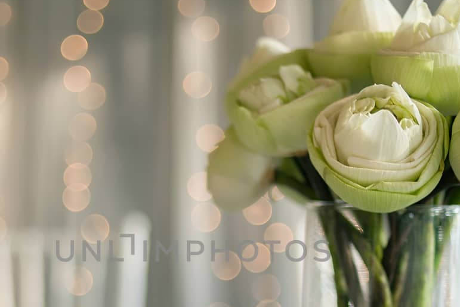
Question: What's the distance to the white chair at [36, 292] from the camera position?
[A] 1.85 meters [B] 1.08 meters [C] 3.17 meters
Answer: A

Question: Looking at the white lotus flower at [380, 149], how wide is it?
[A] 0.07 meters [B] 0.12 meters
Answer: A

Question: From the white lotus flower at [380, 149], how far is the white chair at [36, 292]?
[A] 0.62 meters [B] 1.31 meters
Answer: B

